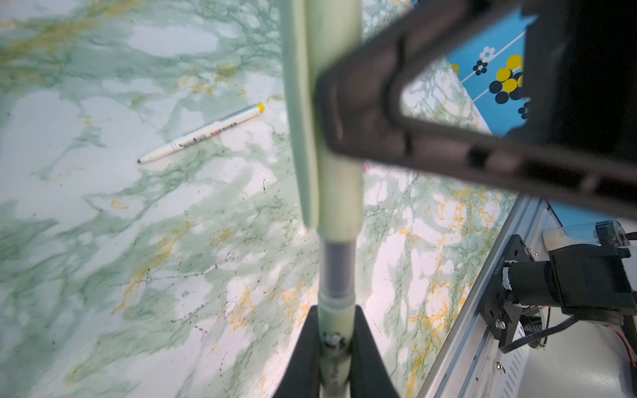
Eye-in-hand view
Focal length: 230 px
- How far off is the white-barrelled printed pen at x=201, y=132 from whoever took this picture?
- Approximately 228mm.
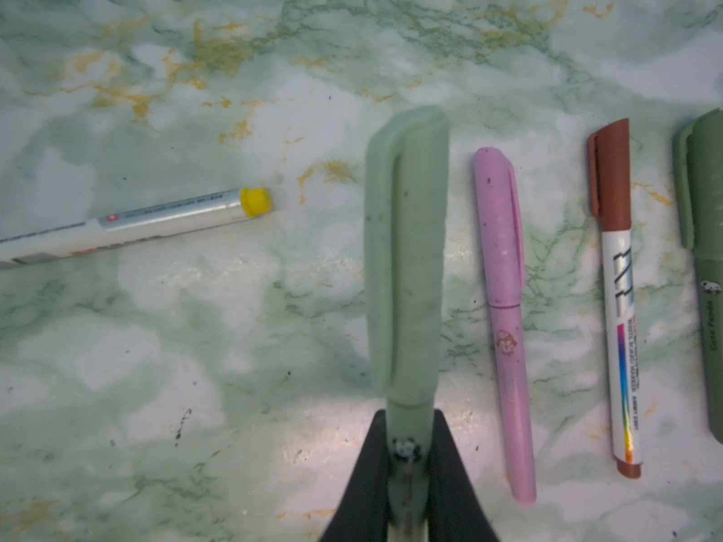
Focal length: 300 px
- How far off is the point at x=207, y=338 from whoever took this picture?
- Approximately 126mm.
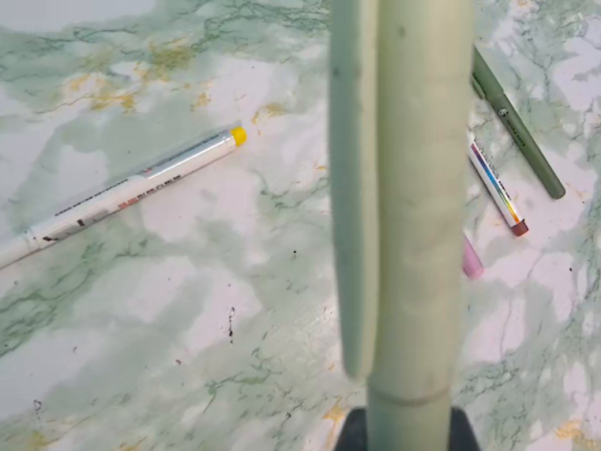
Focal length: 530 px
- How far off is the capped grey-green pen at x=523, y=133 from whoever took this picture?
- Approximately 347mm.
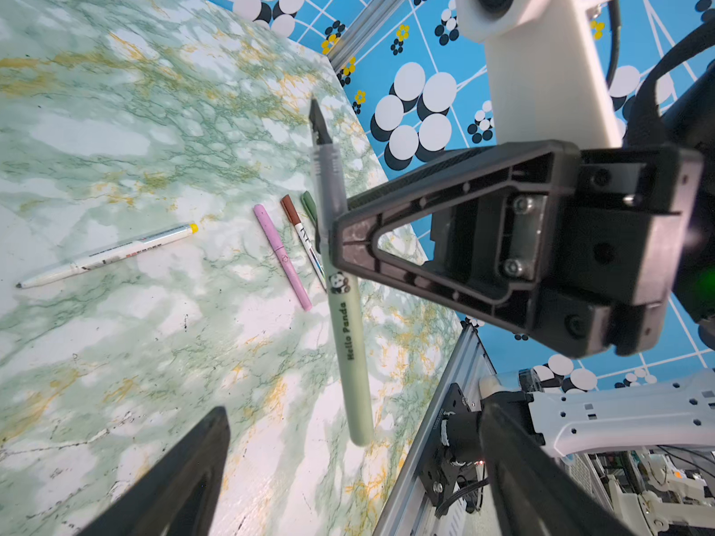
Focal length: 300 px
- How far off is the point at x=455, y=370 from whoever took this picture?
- Approximately 612mm.
